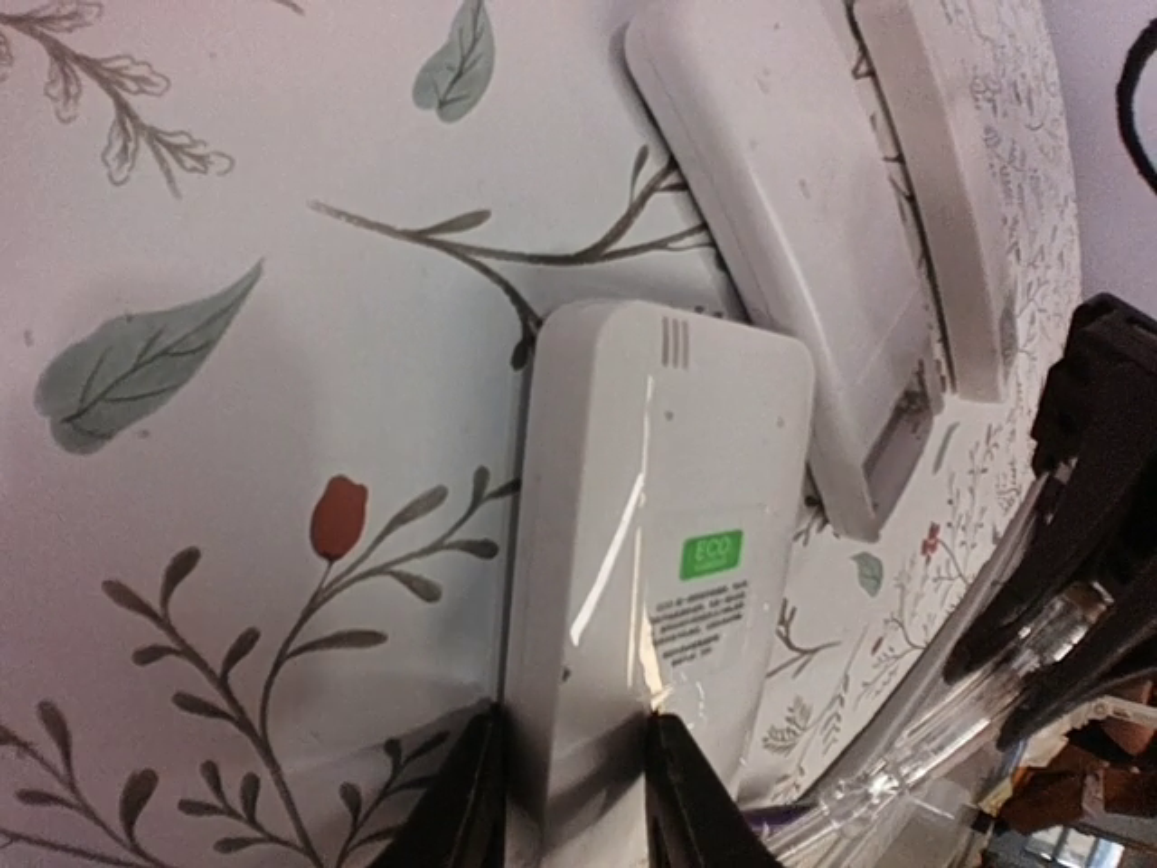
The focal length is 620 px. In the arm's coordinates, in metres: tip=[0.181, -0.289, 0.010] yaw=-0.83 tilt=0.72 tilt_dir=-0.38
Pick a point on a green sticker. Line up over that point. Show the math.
Green sticker: pixel (709, 556)
Spot straight below the gripper: (575, 739)
Offset right in the picture ≈ 0.021 m
Offset up in the picture ≈ 0.031 m
Picture right, in the arm's axes = (cos(yaw), sin(yaw)) = (cos(-0.83), sin(-0.83)) = (0.675, -0.738)
Picture up, in the arm's axes = (-sin(yaw), cos(yaw)) = (0.738, 0.675)
Move = offset right * picture right + offset up * picture up = 0.021 * (0.675, -0.738) + 0.031 * (0.738, 0.675) = (0.037, 0.005) m
Goal = tip + move = (0.181, -0.289) + (0.037, 0.005) = (0.218, -0.284) m
Length of the move = sqrt(0.037^2 + 0.005^2) = 0.037 m
Lined up before moving (within 0.02 m)? 0.037 >= 0.02, so no
